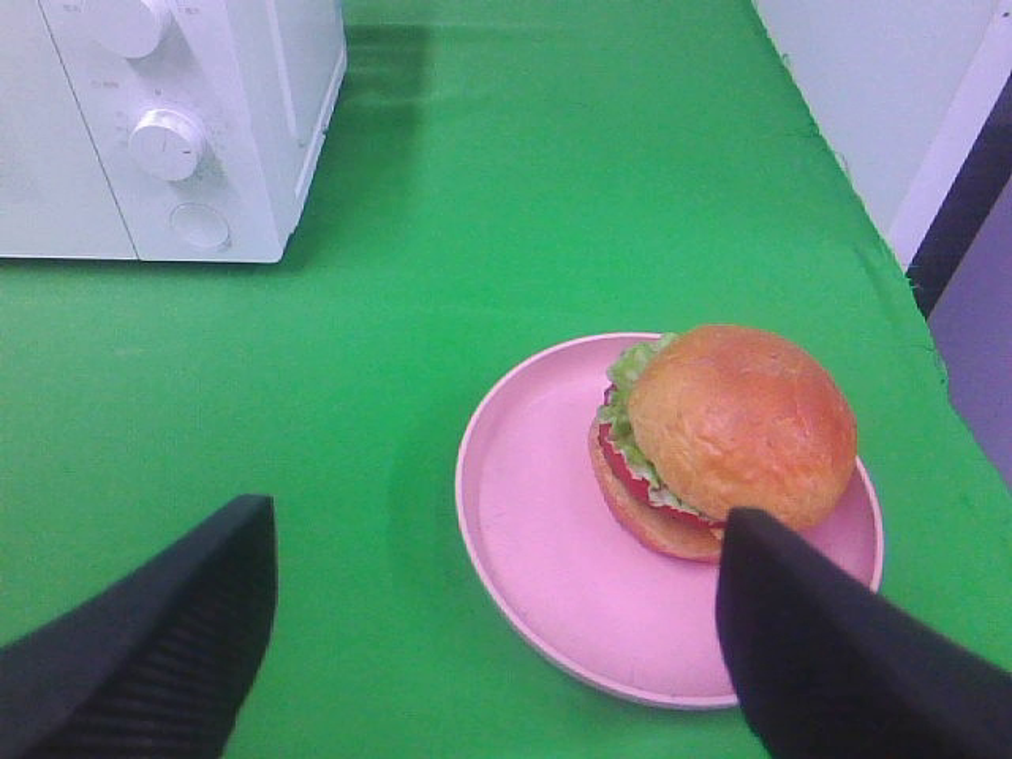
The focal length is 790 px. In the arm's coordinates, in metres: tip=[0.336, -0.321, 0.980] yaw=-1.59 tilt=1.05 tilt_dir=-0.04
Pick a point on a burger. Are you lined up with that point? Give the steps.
Burger: pixel (734, 437)
Where the gripper would land if lowered vertically: below the picture
Offset right in the picture: about 0.105 m
Offset up in the picture: about 0.125 m
Picture right, in the arm's axes = (cos(yaw), sin(yaw)) = (cos(-1.59), sin(-1.59)) = (-0.019, -1.000)
Picture up, in the arm's axes = (-sin(yaw), cos(yaw)) = (1.000, -0.019)
Move = offset right * picture right + offset up * picture up = 0.105 * (-0.019, -1.000) + 0.125 * (1.000, -0.019) = (0.123, -0.107) m
New position = tip + move = (0.336, -0.321) + (0.123, -0.107) = (0.459, -0.428) m
Distance to move = sqrt(0.123^2 + (-0.107)^2) = 0.163 m
Lined up (within 0.02 m)? 0.163 >= 0.02, so no
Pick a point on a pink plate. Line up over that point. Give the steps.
Pink plate: pixel (539, 555)
Where the gripper would land if lowered vertically: below the picture
Offset right in the picture: about 0.030 m
Offset up in the picture: about 0.110 m
Picture right, in the arm's axes = (cos(yaw), sin(yaw)) = (cos(-1.59), sin(-1.59)) = (-0.019, -1.000)
Picture up, in the arm's axes = (-sin(yaw), cos(yaw)) = (1.000, -0.019)
Move = offset right * picture right + offset up * picture up = 0.030 * (-0.019, -1.000) + 0.110 * (1.000, -0.019) = (0.109, -0.032) m
New position = tip + move = (0.336, -0.321) + (0.109, -0.032) = (0.445, -0.353) m
Distance to move = sqrt(0.109^2 + (-0.032)^2) = 0.114 m
Lined up before the move (within 0.02 m)? 0.114 >= 0.02, so no
